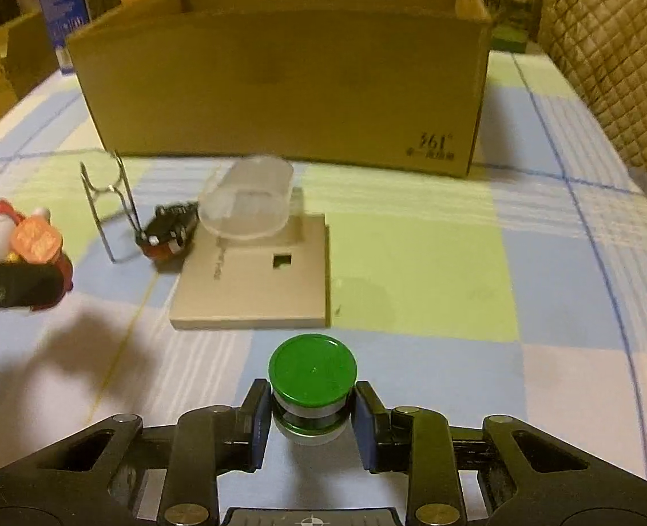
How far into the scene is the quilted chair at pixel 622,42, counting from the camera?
About 511 mm.
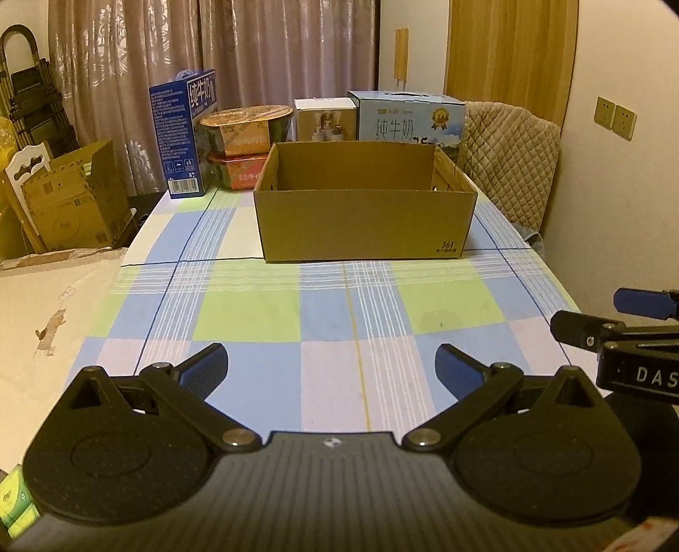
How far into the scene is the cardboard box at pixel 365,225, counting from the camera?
About 465 mm.
